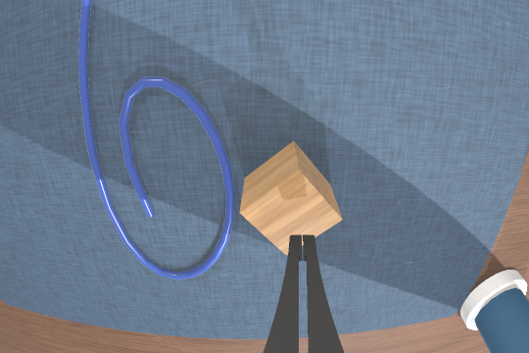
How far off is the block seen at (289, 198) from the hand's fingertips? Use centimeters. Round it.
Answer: 2 cm
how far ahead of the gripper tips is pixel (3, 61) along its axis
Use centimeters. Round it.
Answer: 5 cm
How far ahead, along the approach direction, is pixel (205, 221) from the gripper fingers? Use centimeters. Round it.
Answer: 4 cm
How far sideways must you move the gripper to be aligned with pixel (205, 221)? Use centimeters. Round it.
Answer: Left: 7 cm
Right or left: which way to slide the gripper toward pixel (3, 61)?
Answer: Left
